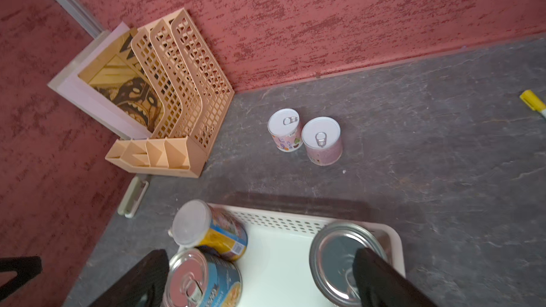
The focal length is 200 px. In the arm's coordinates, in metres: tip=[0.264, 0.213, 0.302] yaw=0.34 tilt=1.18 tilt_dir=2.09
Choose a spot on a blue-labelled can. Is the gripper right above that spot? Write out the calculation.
Blue-labelled can: pixel (204, 285)
Spot straight below the gripper: (325, 297)
Offset right in the picture ~ -0.165 m
Offset up in the picture ~ 0.017 m
Picture right, in the arm's axes = (cos(yaw), sin(yaw)) = (cos(0.34), sin(0.34)) = (0.943, 0.333)
Picture up, in the arm's axes = (-sin(yaw), cos(yaw)) = (-0.333, 0.943)
Move = offset right * picture right + offset up * picture up = -0.165 * (0.943, 0.333) + 0.017 * (-0.333, 0.943) = (-0.161, -0.039) m
Goal = tip + move = (0.264, 0.213) + (-0.161, -0.039) = (0.103, 0.174) m
Length of the move = sqrt((-0.161)**2 + (-0.039)**2) = 0.166 m
Lined up (within 0.02 m)? 0.166 >= 0.02, so no
